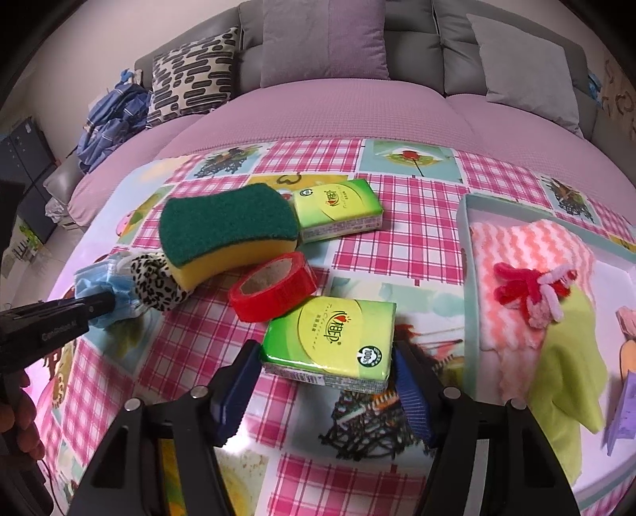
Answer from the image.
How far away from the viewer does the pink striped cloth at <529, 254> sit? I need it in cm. ~13.7cm
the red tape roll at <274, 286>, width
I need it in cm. ~4.7cm
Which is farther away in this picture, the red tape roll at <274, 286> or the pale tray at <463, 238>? The pale tray
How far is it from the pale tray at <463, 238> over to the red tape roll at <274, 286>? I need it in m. ~0.133m
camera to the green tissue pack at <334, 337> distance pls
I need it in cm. ~11.1cm
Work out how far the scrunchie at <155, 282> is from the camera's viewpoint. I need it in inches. ~5.9in
